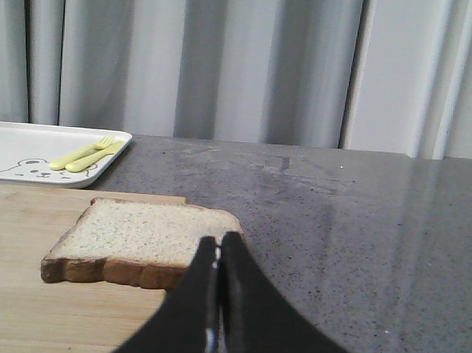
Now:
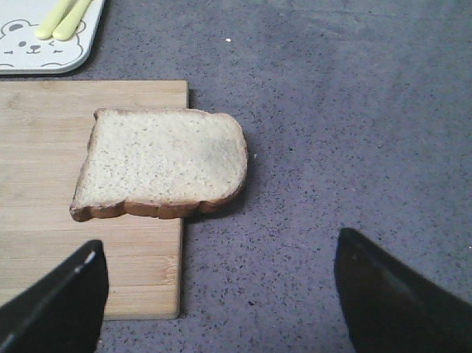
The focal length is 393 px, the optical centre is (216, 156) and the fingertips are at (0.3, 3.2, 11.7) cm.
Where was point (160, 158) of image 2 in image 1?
[152, 232]
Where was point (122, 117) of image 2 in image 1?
[118, 204]
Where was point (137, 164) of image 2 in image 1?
[126, 234]
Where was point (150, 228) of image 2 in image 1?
[128, 294]
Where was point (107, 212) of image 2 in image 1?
[83, 270]
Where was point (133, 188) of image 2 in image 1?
[118, 250]
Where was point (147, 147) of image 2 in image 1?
[140, 224]
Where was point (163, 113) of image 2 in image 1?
[160, 205]
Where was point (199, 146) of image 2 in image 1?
[194, 228]
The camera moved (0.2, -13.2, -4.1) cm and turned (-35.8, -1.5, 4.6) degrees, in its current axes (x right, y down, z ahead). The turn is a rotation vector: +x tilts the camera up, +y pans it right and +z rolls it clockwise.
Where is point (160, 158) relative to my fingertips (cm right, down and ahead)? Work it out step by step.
Match in image 1: (152, 232)
Lens distortion: small
With the camera's turn undone = (152, 232) rotated by (35.8, 1.5, -4.6) degrees = (154, -20)
Disparity in y = -20 − 158 = -178 px
Pixels from centre = -20 − 156 = -176 px
Depth = (focal length × move down − pixels from centre × move ahead) ÷ disparity = (393 × (-13.2) − (-176) × (-4.1)) ÷ (-178) = (-5187.6 − 721.6) ÷ (-178) = -5909.2 ÷ (-178) = 33.2 cm
Right of the camera = (x − centre x) × depth ÷ focal length = (160 − 216) × 33.2 ÷ 393 = -4.7 cm
Down from the camera = (y − centre y) × depth ÷ focal length = (158 − 156) × 33.2 ÷ 393 = 0.2 cm
Offset = (right, down, depth) − fingertips = (-4.7, 0.2, 33.2) − (0.3, 3.2, 11.7) = (-5.0, -3.0, 21.5) cm
Between the fingers? no
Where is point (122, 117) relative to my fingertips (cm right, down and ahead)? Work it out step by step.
Match in image 1: (118, 204)
Lens distortion: small
With the camera's turn undone = (118, 204) rotated by (35.8, 1.5, -4.6) degrees = (111, -50)
Disparity in y = -50 − 117 = -167 px
Pixels from centre = -50 − 156 = -206 px
Depth = (focal length × move down − pixels from centre × move ahead) ÷ disparity = (393 × (-13.2) − (-206) × (-4.1)) ÷ (-167) = (-5187.6 − 844.6) ÷ (-167) = -6032.2 ÷ (-167) = 36.1 cm
Right of the camera = (x − centre x) × depth ÷ focal length = (122 − 216) × 36.1 ÷ 393 = -8.6 cm
Down from the camera = (y − centre y) × depth ÷ focal length = (117 − 156) × 36.1 ÷ 393 = -3.6 cm
Offset = (right, down, depth) − fingertips = (-8.6, -3.6, 36.1) − (0.3, 3.2, 11.7) = (-8.9, -6.8, 24.4) cm
Between the fingers? no
